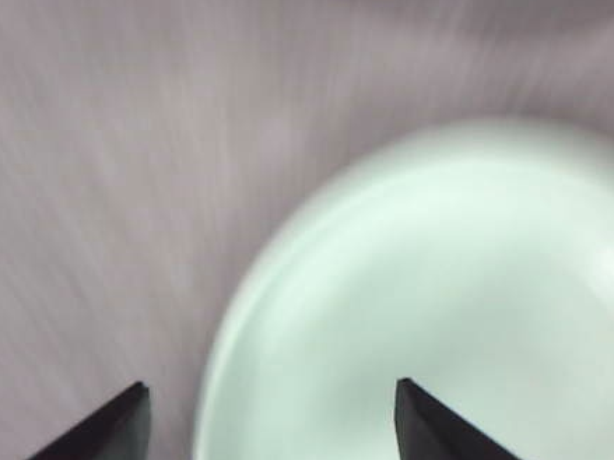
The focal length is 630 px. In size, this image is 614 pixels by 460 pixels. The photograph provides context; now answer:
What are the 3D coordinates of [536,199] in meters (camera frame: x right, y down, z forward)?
(0.081, -0.011, 0.231)

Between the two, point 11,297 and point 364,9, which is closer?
point 11,297

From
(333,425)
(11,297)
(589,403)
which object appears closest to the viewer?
(11,297)

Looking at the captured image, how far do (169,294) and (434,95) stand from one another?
0.120m

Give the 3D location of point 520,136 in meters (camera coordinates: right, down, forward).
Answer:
(0.081, -0.035, 0.246)

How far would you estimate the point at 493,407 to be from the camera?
0.778 ft

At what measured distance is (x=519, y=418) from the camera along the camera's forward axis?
0.239 metres

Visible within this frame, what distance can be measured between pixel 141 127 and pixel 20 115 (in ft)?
0.128

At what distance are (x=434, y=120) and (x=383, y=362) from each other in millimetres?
90

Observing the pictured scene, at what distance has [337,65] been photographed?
9.03 inches

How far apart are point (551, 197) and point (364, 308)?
77mm

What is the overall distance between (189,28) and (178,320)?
0.329ft

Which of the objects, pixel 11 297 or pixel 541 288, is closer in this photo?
pixel 11 297

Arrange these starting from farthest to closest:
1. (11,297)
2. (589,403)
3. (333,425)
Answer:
1. (589,403)
2. (333,425)
3. (11,297)

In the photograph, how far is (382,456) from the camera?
226 millimetres

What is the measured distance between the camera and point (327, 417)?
22.2cm

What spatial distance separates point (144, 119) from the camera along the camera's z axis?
0.214 m

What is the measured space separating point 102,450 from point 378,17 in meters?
0.186

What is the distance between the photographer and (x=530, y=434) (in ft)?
0.786

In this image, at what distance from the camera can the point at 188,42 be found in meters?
0.217

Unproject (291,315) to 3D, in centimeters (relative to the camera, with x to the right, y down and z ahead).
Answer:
(-0.5, 2.9, 21.4)

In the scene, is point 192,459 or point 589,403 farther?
point 589,403

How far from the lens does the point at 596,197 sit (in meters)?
0.229
